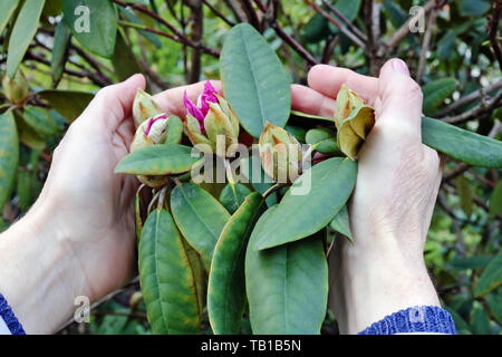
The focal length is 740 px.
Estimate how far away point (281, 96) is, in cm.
63.0
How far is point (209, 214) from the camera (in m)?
0.58
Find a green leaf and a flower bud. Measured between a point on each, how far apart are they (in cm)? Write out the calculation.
Green leaf: pixel (231, 269), depth ≈ 53.9 cm
Flower bud: pixel (351, 122), depth ≈ 54.3 cm
Difference across the image ≈ 13.9 cm
Depth difference = 54.3 - 53.9 = 0.4 cm
Straight-line distance = √(difference across the image² + depth difference²) = √(13.9² + 0.4²) = 13.9 cm
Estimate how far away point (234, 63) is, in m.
0.65
